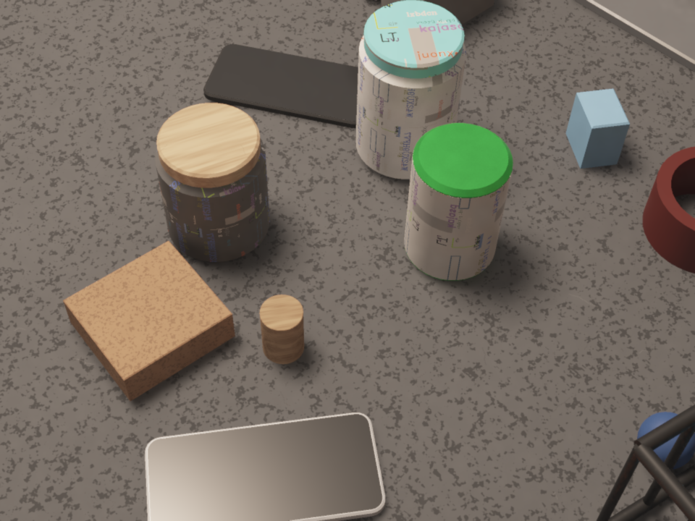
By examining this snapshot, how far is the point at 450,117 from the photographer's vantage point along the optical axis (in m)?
0.86

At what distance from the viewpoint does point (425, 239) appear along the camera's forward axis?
81.2 centimetres

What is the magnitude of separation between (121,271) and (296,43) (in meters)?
0.32

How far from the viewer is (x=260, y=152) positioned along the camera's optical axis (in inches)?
31.46

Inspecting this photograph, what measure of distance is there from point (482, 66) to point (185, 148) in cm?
34.0

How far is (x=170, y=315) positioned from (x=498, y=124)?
1.164 feet

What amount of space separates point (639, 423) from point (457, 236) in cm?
19.0

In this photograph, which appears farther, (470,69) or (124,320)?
(470,69)

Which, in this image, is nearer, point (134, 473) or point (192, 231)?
point (134, 473)

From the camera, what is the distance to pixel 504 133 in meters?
0.94

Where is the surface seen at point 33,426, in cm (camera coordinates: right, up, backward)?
(-22.5, -11.9, -76.0)

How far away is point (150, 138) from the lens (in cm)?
93.2

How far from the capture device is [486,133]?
791 millimetres

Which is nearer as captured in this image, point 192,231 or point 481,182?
point 481,182

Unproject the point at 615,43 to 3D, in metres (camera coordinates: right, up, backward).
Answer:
(0.257, 0.208, -1.018)

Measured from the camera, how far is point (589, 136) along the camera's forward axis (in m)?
0.89

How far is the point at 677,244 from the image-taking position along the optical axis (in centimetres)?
84.0
